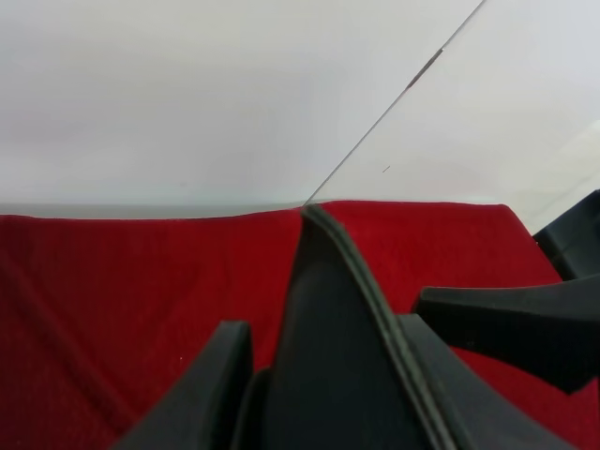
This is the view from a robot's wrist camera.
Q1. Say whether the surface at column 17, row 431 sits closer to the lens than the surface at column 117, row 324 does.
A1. yes

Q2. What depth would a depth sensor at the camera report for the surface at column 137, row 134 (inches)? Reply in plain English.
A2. 15.7 inches or so.

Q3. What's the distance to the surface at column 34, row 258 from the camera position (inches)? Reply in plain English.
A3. 15.1 inches from the camera.

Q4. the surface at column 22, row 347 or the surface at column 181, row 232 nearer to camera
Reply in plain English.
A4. The surface at column 22, row 347 is the nearer one.

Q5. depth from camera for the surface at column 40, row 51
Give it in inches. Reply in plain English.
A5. It's about 12.3 inches away.

